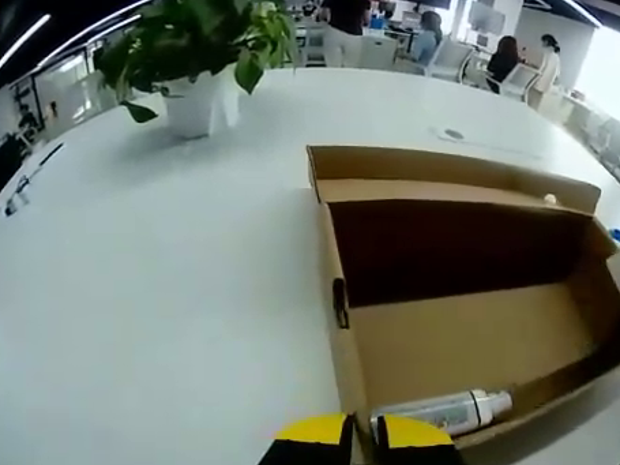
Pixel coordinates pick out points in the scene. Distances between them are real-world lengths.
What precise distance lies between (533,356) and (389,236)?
174mm

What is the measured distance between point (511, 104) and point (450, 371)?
44.18 inches

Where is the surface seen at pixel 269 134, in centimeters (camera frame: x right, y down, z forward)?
(-7.5, -17.1, 47.8)

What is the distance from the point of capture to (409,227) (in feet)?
0.666

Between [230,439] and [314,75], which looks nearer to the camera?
[230,439]

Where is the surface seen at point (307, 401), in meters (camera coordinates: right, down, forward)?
(-0.006, 0.117, 0.177)

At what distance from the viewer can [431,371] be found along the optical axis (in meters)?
0.184

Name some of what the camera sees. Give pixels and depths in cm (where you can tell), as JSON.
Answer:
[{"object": "round white table", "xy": [121, 281], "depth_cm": 26.3}, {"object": "open cardboard shoe box", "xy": [462, 336], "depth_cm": 20.3}, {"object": "potted plant", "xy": [196, 56]}, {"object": "white cap", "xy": [500, 402], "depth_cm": 13.8}]

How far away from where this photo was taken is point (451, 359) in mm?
189

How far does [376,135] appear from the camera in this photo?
0.472 m

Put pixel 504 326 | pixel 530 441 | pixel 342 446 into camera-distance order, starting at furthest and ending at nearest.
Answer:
pixel 504 326
pixel 530 441
pixel 342 446

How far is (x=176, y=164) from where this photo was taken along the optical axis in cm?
42.9

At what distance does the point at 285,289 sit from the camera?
0.813 ft

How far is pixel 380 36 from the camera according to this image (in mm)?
2455

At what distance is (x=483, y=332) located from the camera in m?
0.204

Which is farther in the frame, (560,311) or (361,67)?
(361,67)

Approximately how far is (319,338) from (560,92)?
444.3 centimetres

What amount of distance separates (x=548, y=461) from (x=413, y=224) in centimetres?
23.1
